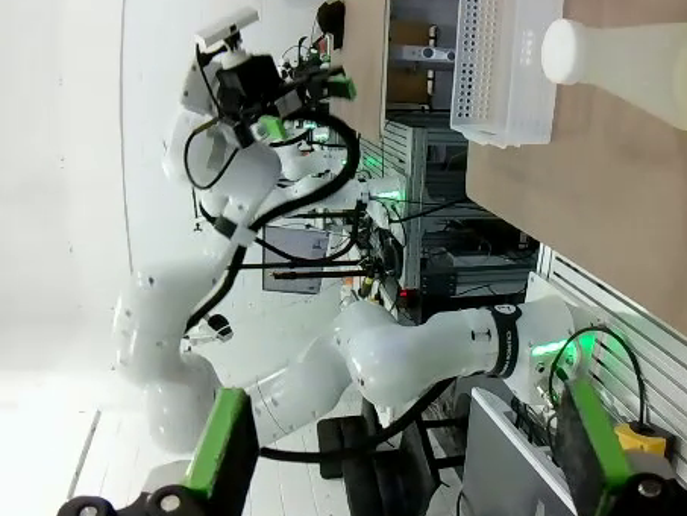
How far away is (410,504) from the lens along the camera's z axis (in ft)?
8.222

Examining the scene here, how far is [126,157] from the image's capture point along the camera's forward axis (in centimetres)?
455.1

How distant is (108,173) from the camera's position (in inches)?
179.84

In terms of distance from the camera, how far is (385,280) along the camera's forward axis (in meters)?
2.145

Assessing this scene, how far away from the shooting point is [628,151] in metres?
0.545

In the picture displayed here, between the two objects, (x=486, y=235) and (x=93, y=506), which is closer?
(x=93, y=506)

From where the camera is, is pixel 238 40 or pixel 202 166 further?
pixel 202 166

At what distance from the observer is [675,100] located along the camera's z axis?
17.37 inches

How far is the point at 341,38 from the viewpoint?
2.320 metres

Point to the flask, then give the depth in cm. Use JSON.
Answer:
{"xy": [640, 69], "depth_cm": 36.8}

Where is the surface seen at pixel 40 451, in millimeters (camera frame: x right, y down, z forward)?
(-2064, 1296, 3173)

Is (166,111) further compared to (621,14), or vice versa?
(166,111)

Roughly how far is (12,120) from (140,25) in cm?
142.8

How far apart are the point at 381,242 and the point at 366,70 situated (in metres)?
0.651

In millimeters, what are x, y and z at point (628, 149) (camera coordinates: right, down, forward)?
(314, -120, 545)

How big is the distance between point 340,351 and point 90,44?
440.6 centimetres

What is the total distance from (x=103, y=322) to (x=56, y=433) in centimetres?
173.4

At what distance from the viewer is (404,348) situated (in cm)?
80.1
